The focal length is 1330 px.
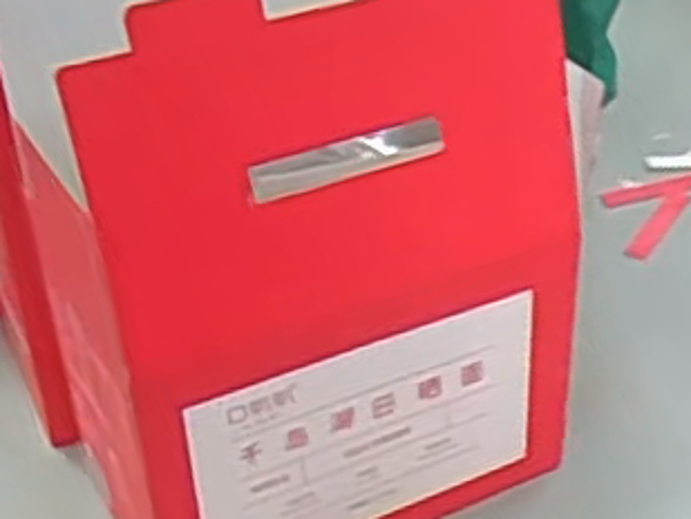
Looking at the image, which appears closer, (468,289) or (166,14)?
(166,14)

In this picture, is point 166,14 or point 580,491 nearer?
point 166,14

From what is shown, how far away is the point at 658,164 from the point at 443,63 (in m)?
0.61

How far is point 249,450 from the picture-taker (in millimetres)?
811

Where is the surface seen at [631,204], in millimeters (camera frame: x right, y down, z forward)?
(276, -53, 1278)

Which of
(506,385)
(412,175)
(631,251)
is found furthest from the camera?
(631,251)

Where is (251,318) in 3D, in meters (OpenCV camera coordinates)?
(-0.054, 0.034, 0.767)

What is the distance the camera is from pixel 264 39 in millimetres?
722

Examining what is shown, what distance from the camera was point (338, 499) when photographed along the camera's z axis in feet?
2.85

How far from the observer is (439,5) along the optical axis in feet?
2.49

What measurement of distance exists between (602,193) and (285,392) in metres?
0.58

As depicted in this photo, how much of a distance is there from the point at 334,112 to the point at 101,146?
13.1cm

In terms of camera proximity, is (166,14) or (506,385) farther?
(506,385)

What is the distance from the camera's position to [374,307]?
0.80 m

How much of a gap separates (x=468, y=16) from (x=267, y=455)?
11.37 inches

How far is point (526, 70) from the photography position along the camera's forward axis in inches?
31.31

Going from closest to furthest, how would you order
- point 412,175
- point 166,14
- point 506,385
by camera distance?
point 166,14
point 412,175
point 506,385

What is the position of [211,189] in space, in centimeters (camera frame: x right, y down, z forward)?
(-7.3, -3.8, 73.5)

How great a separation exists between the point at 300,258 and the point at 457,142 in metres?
0.12

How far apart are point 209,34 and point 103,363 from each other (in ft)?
0.73

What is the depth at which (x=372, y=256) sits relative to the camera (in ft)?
2.58

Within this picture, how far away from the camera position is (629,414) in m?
1.01

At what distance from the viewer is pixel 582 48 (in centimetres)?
120.6
